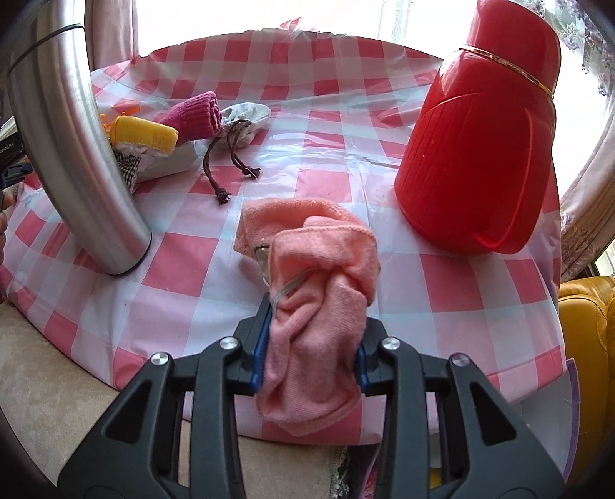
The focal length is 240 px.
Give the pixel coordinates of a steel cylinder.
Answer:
(73,154)

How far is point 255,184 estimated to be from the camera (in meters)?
0.23

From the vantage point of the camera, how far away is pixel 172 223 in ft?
0.63

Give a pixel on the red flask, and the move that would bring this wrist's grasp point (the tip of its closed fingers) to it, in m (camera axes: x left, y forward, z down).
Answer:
(481, 146), offset (-0.112, -0.011, -0.098)

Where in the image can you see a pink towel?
[315, 307]

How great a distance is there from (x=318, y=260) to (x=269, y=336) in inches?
1.44

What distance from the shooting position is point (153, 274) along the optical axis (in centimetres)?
15.6

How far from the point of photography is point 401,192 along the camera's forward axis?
0.21 metres

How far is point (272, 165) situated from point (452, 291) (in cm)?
22.4

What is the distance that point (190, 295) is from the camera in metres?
0.15

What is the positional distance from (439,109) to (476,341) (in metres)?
0.18

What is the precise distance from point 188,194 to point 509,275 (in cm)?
33.9

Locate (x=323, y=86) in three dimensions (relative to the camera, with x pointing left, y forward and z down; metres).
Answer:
(-0.027, 0.428, -0.324)

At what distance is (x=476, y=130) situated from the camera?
117mm

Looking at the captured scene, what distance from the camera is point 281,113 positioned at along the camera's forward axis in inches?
14.88

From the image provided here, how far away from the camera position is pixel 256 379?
2.60 inches

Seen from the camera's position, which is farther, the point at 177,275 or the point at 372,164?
the point at 372,164

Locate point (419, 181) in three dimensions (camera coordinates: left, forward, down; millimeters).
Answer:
(-90, 177, -47)

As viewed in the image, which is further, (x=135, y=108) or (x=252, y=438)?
(x=135, y=108)

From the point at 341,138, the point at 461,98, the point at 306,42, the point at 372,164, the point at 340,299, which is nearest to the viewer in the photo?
the point at 340,299
